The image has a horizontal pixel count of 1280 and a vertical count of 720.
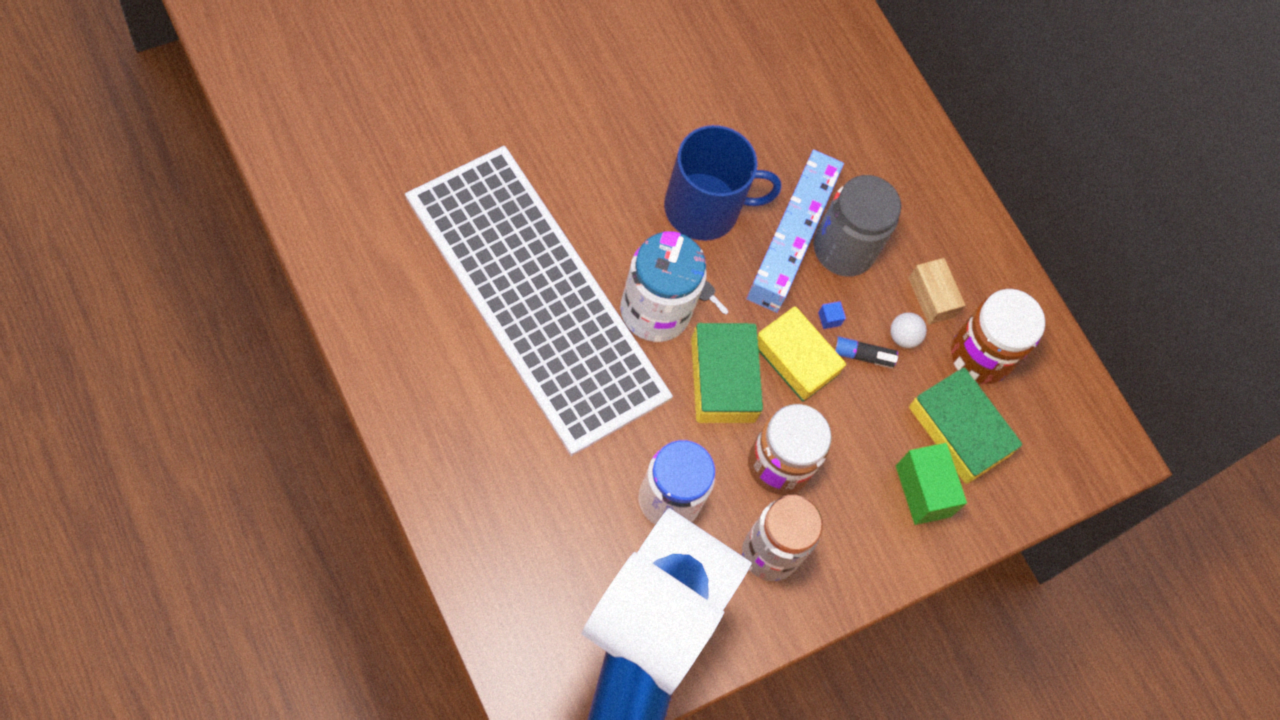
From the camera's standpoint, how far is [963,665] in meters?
2.38

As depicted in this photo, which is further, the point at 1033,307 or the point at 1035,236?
the point at 1035,236

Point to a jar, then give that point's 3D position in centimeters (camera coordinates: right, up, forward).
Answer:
(663, 286), at (2.5, 7.7, 154.2)

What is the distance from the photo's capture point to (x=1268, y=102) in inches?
61.56

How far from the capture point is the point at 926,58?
2147 millimetres

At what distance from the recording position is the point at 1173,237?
5.877 ft

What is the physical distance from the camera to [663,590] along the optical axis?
125.4 centimetres

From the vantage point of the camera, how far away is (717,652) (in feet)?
5.02

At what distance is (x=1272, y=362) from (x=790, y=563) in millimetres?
654

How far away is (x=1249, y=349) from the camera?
1742mm

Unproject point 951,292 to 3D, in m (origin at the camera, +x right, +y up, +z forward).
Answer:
(0.356, 0.077, 1.687)

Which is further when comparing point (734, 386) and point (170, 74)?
point (170, 74)

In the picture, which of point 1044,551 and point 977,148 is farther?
point 1044,551

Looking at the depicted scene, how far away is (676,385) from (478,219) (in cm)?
29.1

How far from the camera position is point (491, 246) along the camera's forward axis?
65.12 inches

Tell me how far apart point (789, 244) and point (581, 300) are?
0.24 meters

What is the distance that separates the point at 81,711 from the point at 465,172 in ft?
3.56

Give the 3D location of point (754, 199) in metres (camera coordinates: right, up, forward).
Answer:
(0.132, 0.185, 1.704)
